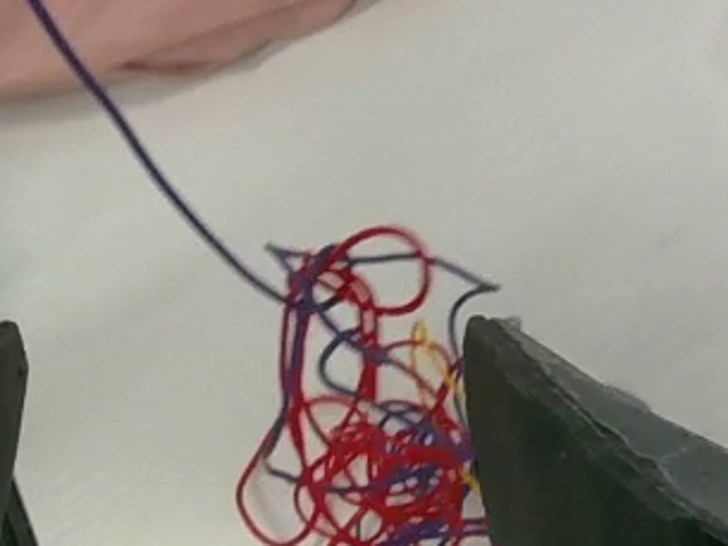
The z-distance from the camera to the spot at pixel (x=89, y=501) is 41.1cm.
The camera depth at the spot at pixel (x=349, y=32) is 47.3cm.
Relative to the camera, the spot at pixel (x=328, y=156) sits at a depth of 44.9cm.
